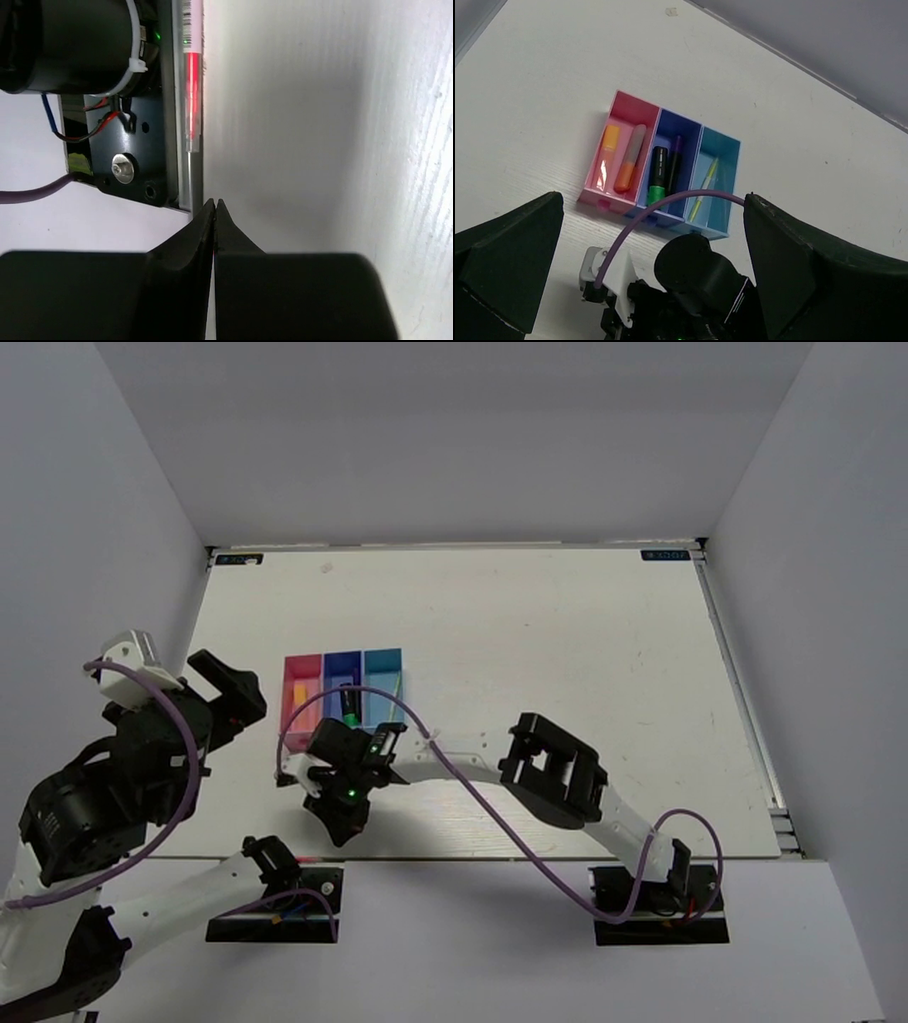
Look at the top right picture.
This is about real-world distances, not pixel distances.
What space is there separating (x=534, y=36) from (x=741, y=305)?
52.4cm

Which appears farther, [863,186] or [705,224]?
[863,186]

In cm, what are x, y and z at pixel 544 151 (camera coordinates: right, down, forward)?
(-21.0, -2.7, 48.7)

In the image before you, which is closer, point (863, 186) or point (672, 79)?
point (672, 79)

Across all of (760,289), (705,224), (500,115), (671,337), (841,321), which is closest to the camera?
(841,321)

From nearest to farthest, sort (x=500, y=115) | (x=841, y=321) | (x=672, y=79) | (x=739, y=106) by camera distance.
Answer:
(x=841, y=321) < (x=500, y=115) < (x=672, y=79) < (x=739, y=106)

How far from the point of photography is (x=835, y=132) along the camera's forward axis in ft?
2.544

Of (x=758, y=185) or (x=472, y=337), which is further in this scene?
(x=758, y=185)

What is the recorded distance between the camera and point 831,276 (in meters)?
0.073

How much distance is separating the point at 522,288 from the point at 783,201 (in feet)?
1.955

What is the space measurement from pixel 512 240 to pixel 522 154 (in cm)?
42.0

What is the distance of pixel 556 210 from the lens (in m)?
0.140

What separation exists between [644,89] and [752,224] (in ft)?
1.640

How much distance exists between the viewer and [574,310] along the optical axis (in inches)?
17.25

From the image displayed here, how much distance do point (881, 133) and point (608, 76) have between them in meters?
0.701

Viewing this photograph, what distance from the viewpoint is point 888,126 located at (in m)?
0.870

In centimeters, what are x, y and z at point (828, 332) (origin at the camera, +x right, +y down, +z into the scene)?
(3.3, 3.7, 7.5)

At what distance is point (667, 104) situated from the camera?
1.989 ft

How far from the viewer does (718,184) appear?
0.569m

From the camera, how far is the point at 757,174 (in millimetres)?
642

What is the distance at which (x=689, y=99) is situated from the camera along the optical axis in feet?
2.069

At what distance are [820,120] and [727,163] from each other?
13.13 inches

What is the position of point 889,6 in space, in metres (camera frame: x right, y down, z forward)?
(0.408, -0.322, 0.649)
